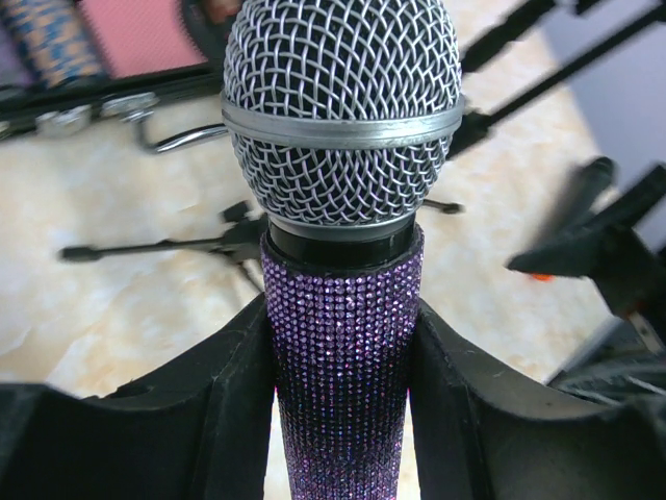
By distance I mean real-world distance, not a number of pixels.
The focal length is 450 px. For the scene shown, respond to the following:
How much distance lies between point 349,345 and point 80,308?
0.258 metres

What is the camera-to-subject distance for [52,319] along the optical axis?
0.288 metres

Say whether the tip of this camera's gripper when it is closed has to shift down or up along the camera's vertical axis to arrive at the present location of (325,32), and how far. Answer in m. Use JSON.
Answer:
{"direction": "up", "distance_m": 0.055}

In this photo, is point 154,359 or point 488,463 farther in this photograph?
point 154,359

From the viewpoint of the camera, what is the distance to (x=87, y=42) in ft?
0.994

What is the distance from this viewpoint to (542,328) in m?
0.524

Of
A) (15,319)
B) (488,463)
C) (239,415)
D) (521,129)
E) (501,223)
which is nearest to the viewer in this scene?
(488,463)

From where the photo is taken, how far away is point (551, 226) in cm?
57.9

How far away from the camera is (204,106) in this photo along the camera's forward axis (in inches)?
14.89

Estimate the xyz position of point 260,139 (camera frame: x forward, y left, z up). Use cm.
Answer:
(8.1, 1.3, 2.0)

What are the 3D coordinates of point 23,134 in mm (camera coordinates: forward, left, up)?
(305, 210, 78)

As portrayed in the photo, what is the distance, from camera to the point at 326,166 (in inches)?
3.18

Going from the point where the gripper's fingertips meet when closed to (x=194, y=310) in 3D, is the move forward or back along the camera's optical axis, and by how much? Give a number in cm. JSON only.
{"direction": "forward", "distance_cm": 18.4}

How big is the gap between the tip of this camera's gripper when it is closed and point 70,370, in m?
0.224

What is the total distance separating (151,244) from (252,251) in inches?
2.91

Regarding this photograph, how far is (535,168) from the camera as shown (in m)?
0.603

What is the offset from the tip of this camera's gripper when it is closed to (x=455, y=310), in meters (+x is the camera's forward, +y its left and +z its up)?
(0.314, -0.124, -0.044)

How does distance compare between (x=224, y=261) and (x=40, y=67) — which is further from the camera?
(x=224, y=261)

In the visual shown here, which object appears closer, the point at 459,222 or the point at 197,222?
the point at 197,222

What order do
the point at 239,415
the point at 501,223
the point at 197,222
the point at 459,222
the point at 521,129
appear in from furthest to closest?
the point at 521,129
the point at 501,223
the point at 459,222
the point at 197,222
the point at 239,415

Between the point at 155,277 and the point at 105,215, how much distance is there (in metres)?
0.056

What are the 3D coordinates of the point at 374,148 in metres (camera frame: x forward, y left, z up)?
(0.079, -0.007, 0.018)

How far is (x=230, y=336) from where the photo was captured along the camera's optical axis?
0.348ft

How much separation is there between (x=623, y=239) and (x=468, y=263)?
7.17 inches

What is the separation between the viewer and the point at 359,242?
94 mm

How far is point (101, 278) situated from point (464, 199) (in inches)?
14.94
